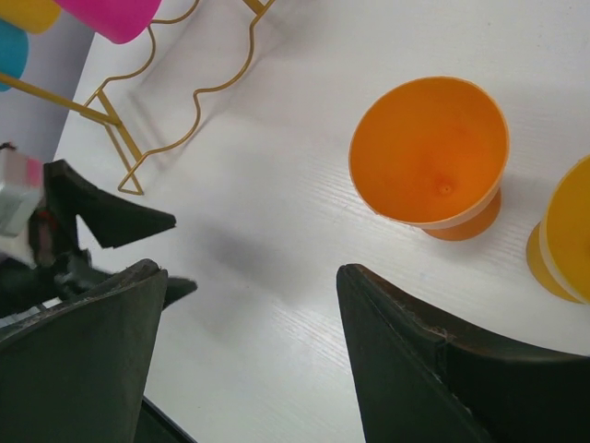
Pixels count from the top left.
If this photo were mirrored left to right, would the part of the yellow bowl at (589,257) end up on the right half? no
With col = int(2 * x / width), which index would the yellow bowl at (589,257) get, column 0 or column 1? column 1
